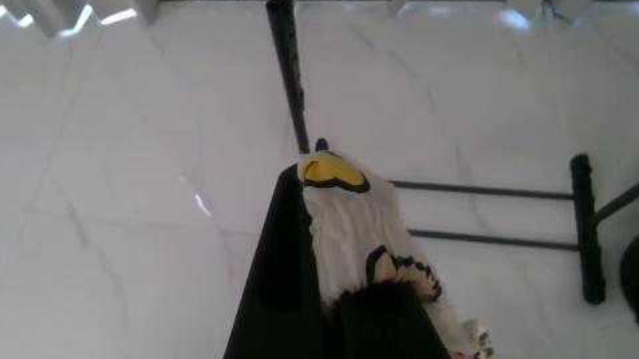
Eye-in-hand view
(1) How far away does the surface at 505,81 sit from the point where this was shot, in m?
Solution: Roughly 1.424m from the viewpoint.
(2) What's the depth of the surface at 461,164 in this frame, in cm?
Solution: Looks like 131.3cm.
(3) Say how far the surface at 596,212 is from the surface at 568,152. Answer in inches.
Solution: It comes to 7.4in.
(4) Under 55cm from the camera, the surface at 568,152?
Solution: no
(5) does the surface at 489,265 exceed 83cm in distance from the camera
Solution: yes
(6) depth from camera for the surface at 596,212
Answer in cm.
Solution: Somewhere near 123.1cm.
